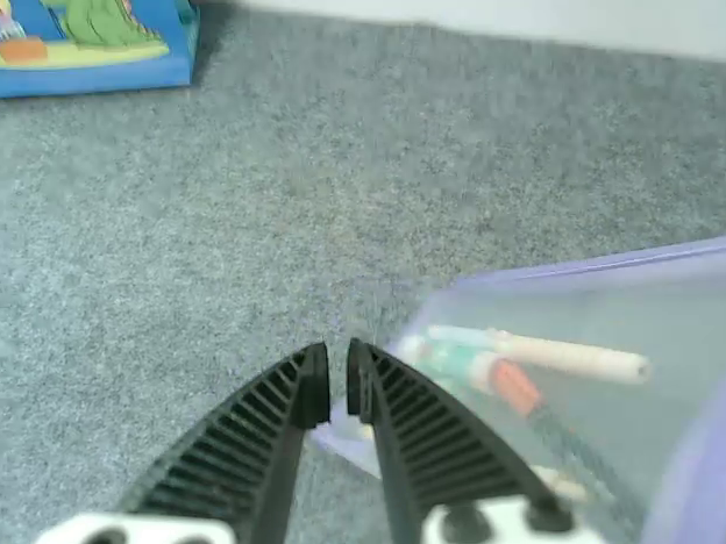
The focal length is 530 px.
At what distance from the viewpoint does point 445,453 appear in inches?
3.60

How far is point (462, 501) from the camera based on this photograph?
81mm

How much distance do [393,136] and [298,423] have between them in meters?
0.33

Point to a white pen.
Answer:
(539,357)

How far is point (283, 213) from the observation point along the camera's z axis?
38.2 centimetres

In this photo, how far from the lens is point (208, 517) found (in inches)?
3.12

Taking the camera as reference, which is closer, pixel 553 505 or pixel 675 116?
pixel 553 505

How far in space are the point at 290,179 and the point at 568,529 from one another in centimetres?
34.5

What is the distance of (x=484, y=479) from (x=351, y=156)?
341 millimetres

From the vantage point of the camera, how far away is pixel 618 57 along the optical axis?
443mm

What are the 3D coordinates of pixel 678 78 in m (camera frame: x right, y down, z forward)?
(0.261, -0.160, 0.441)

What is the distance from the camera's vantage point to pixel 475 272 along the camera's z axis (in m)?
0.37

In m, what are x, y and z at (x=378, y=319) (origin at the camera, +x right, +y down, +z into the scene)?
(0.010, 0.031, 0.351)

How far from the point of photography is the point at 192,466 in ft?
0.29

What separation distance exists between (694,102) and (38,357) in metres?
0.52

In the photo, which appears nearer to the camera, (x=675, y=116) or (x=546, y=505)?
(x=546, y=505)

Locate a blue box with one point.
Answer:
(98, 38)

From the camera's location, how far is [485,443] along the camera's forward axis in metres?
0.09

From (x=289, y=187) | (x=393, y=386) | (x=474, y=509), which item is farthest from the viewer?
(x=289, y=187)

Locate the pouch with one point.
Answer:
(597, 317)
